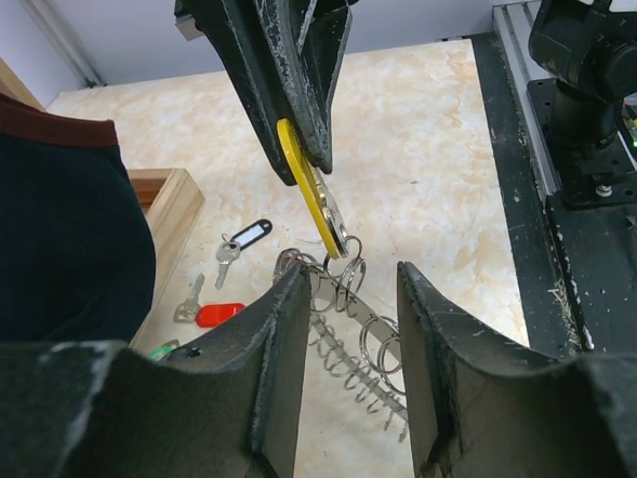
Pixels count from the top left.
Would a rightward sideways sweep of the gripper, in the camera's view, be the direction that could clip the red-tagged key located at (212,315)? Answer: No
To protect a centred gripper from the navy garment located at (78,259), on which side should a bumper pad go, right or left? Answer: Left
If this photo were mirrored horizontally, on which side of the red-tagged key located at (212,315) would the gripper appear, right or left? Answer: Left
